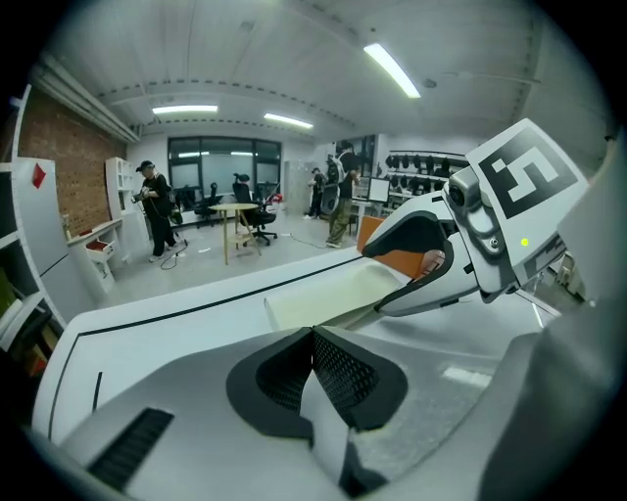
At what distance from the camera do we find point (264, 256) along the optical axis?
81.40 inches

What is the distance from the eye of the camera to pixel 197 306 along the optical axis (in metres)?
0.147

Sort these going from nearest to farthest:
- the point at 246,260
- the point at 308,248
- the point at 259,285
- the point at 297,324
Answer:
1. the point at 297,324
2. the point at 259,285
3. the point at 246,260
4. the point at 308,248

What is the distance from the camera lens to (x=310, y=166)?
4.633 m

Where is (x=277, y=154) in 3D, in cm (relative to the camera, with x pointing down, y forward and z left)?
(-334.7, 443.0, 118.3)

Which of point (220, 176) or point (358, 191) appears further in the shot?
point (220, 176)

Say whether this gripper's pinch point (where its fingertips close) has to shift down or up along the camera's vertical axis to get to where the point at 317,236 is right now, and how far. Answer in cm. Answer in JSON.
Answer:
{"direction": "up", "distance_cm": 38.8}

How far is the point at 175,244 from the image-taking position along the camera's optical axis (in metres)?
2.268

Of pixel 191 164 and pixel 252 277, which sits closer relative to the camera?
pixel 252 277

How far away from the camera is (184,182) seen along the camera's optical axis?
319.8 centimetres

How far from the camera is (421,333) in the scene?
13.1 centimetres

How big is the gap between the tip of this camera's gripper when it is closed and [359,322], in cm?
6.4

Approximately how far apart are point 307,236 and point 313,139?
4.116 metres

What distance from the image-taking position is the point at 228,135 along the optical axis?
3.336 metres

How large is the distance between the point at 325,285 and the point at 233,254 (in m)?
2.224

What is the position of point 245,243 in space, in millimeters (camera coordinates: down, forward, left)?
(-156, 2416, 1154)

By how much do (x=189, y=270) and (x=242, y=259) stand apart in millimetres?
716

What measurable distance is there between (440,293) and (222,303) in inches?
8.55

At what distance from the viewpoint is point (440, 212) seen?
112 mm

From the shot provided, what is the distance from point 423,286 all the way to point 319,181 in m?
4.508

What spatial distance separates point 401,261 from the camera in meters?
0.250

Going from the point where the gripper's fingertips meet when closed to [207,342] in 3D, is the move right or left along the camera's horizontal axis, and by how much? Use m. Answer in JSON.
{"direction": "left", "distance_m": 0.107}

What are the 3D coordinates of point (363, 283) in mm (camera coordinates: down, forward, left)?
(39, 178, -64)

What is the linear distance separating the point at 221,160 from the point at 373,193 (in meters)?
4.308

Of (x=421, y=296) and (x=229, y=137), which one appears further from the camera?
(x=229, y=137)

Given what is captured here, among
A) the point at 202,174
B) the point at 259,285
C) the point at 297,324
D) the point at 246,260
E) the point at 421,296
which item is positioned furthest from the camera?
the point at 202,174

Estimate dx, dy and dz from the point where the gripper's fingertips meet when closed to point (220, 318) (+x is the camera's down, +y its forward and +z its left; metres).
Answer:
(0.019, 0.029, 0.108)
